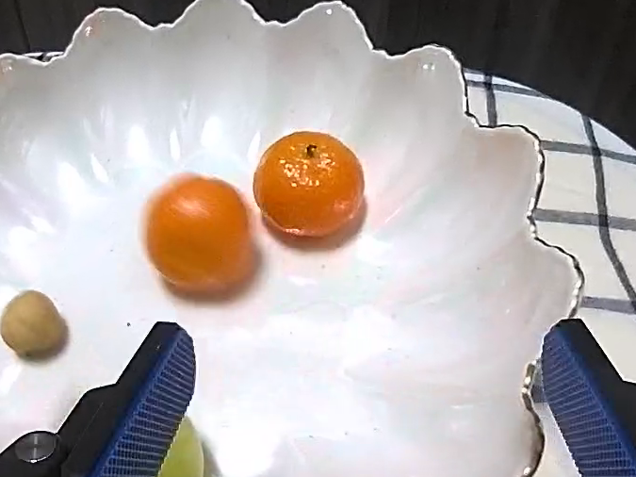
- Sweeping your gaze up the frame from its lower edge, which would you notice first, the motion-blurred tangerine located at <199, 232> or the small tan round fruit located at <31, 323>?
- The small tan round fruit
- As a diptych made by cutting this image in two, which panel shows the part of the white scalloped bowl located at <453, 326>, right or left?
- Right
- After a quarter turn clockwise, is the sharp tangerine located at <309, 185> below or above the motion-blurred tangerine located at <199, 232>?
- Below
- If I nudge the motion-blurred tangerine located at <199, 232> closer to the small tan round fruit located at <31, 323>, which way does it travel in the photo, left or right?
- Left
